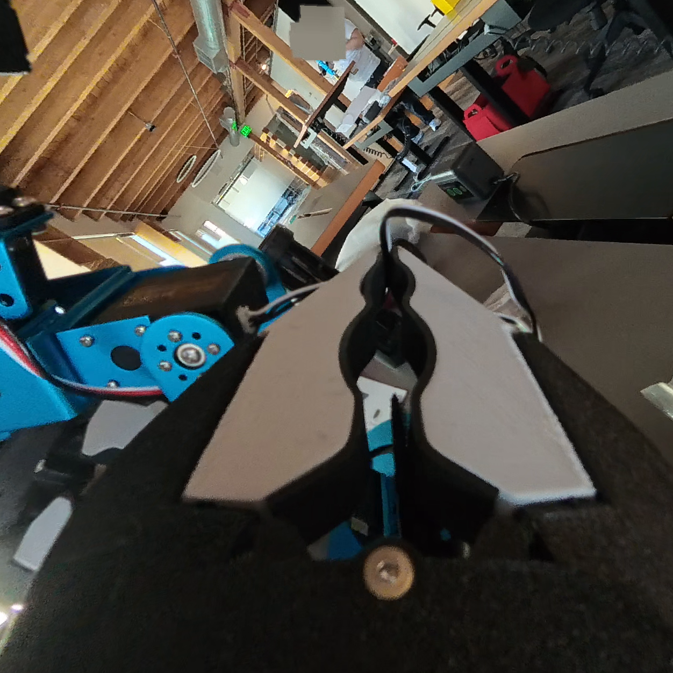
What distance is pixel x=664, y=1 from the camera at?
Approximately 44.8 inches.
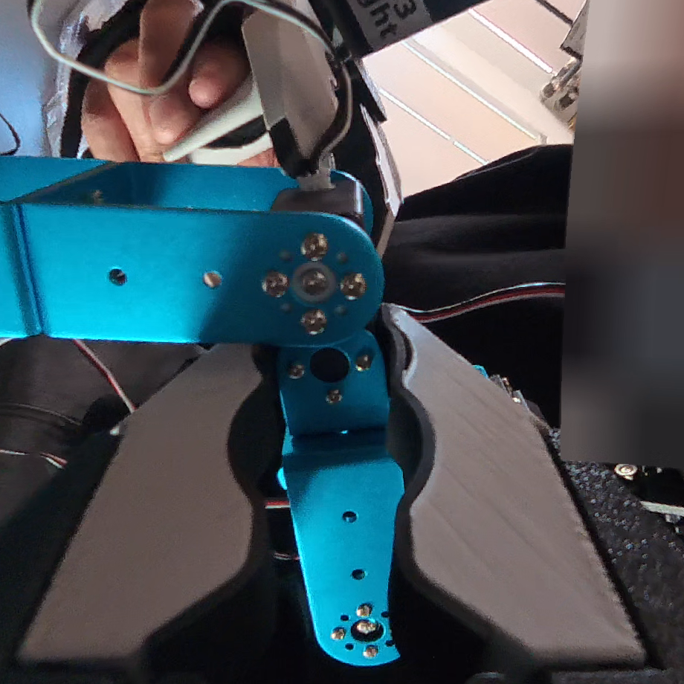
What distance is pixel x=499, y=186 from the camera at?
Approximately 14.0 inches.
